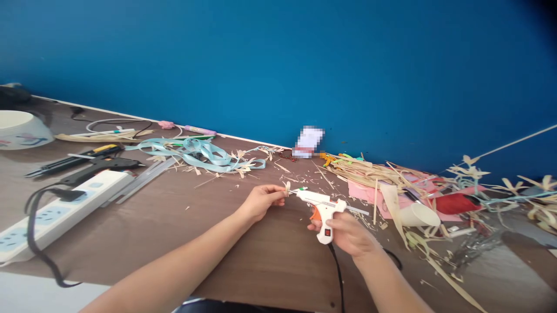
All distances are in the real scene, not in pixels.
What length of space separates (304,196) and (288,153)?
26.8 cm

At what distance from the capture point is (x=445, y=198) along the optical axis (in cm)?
45.0

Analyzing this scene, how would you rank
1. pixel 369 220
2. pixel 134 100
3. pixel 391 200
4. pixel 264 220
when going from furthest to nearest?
pixel 134 100 → pixel 391 200 → pixel 369 220 → pixel 264 220

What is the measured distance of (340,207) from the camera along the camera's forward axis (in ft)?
0.912

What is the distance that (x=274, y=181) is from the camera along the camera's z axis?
41.6cm

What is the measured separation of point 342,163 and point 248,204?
388 millimetres

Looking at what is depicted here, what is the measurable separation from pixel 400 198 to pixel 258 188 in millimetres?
478

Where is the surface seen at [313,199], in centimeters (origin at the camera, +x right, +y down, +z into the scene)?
(6.0, 12.4, 29.6)

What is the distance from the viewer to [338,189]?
0.449 metres

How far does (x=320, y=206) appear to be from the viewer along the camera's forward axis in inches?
11.34

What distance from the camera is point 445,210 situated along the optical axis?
45.7 cm

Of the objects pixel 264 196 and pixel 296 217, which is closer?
pixel 264 196

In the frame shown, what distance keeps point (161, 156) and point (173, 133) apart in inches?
5.69

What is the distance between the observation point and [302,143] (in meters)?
0.517

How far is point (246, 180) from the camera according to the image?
1.313 ft

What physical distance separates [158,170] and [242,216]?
0.952 feet

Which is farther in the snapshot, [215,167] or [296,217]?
[215,167]

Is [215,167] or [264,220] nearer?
[264,220]

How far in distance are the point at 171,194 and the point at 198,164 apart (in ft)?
0.373

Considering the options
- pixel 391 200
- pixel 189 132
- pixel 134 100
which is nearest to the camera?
pixel 391 200

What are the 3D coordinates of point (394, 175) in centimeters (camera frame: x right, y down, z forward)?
(40.3, 10.2, 51.9)

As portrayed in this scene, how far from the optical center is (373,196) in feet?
1.462

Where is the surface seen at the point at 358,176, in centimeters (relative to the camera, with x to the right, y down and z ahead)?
(25.2, 10.3, 48.9)
